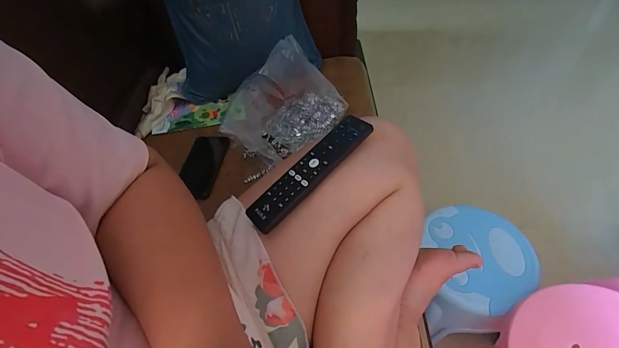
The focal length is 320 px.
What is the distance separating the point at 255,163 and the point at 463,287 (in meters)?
0.51

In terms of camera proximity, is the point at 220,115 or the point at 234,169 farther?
the point at 220,115

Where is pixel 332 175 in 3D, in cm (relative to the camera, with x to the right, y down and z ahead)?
(2.4, 0.2, 33.6)

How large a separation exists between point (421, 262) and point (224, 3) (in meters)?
0.62

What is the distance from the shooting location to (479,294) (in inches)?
25.48

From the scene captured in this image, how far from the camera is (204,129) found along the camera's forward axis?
0.76 metres

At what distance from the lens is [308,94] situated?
75.1 centimetres

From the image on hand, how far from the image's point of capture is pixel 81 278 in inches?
6.99

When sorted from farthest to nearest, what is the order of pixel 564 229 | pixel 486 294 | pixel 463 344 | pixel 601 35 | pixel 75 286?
pixel 564 229 > pixel 601 35 > pixel 463 344 > pixel 486 294 > pixel 75 286

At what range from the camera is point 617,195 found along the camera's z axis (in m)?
1.04

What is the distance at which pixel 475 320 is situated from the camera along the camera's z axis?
65.1 cm

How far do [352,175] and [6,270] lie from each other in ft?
0.90

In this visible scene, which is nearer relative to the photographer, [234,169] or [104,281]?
[104,281]

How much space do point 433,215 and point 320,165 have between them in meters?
0.54

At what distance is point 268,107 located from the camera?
64.8 centimetres

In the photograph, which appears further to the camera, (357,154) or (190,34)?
(190,34)

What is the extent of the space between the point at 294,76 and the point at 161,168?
1.610ft

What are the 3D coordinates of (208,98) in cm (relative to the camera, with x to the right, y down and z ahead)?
(-26.9, -20.1, 83.8)

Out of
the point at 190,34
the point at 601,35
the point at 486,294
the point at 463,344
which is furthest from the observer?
the point at 601,35

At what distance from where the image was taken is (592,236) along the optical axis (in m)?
1.11

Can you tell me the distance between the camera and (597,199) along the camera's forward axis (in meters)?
1.08

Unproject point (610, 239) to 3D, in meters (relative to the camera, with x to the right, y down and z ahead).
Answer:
(1.028, 0.225, 1.076)

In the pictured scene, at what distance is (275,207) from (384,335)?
0.589ft
